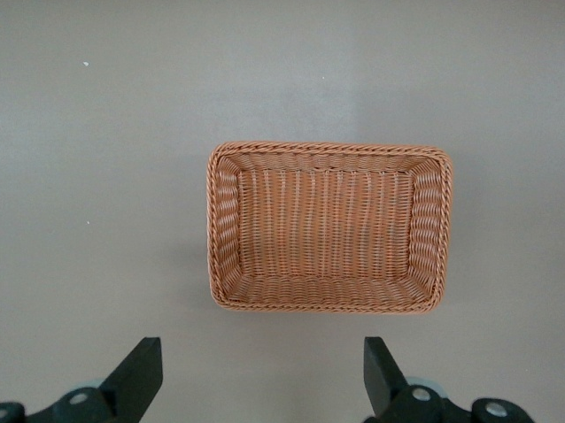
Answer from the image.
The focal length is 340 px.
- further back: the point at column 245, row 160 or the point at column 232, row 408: the point at column 232, row 408
